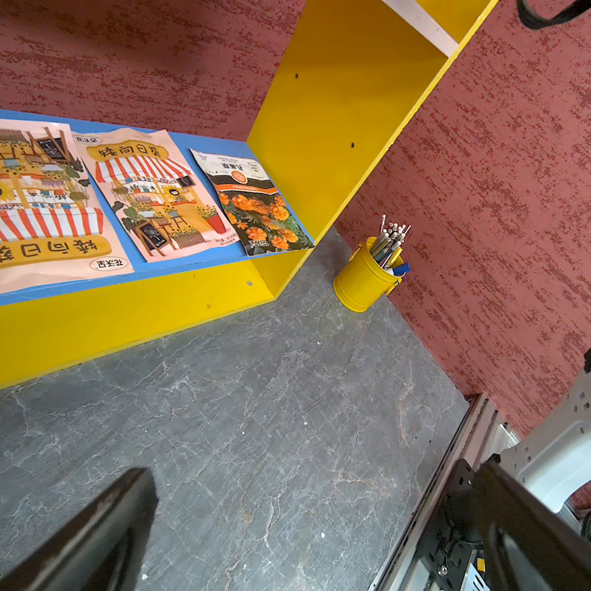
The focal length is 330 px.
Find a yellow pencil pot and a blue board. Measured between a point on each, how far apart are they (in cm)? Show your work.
Yellow pencil pot: pixel (363, 281), depth ≈ 62.9 cm
Blue board: pixel (232, 255), depth ≈ 37.9 cm
Offset in the image plane ≈ 18.9 cm
Depth offset = 62.9 − 37.9 = 25.0 cm
Straight-line distance = √(offset in the image plane² + depth offset²) = √(18.9² + 25.0²) = 31.3 cm
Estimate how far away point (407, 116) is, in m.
0.362
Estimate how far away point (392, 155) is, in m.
0.756
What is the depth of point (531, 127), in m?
0.591
